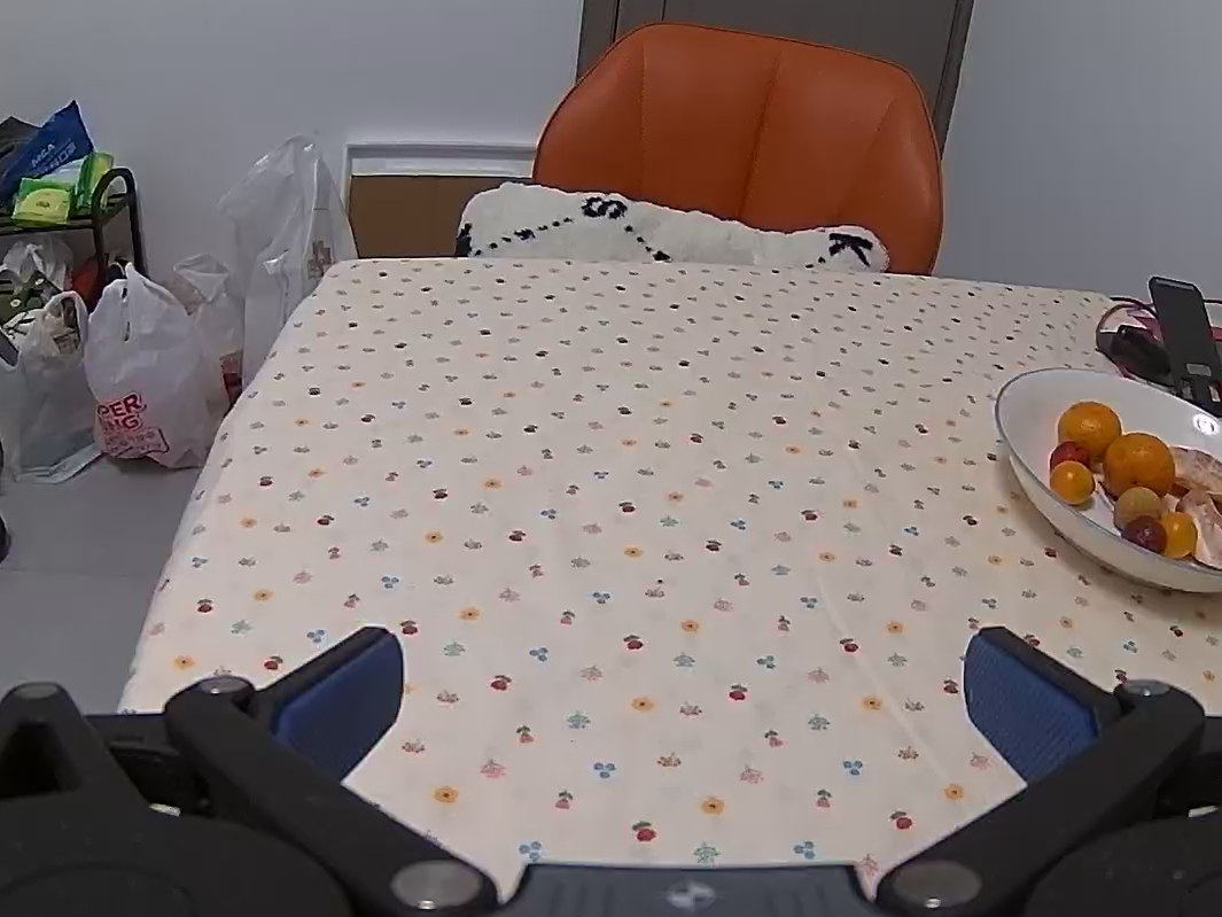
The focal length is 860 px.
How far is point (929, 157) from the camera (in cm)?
89.4
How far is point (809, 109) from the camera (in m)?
0.953
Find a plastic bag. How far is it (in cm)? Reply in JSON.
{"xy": [148, 389], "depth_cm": 131.4}
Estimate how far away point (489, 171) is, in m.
1.707
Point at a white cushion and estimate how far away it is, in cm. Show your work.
Position in the image: (676, 234)
Endpoints: (460, 219), (875, 234)
Apparent span = sqrt((875 - 460)**2 + (234 - 219)**2) = 415 px
Physical span ~ 46.3 cm
Distance from the camera = focal length * physical span / apparent span = 860 * 46.3 / 415 = 95.9 cm
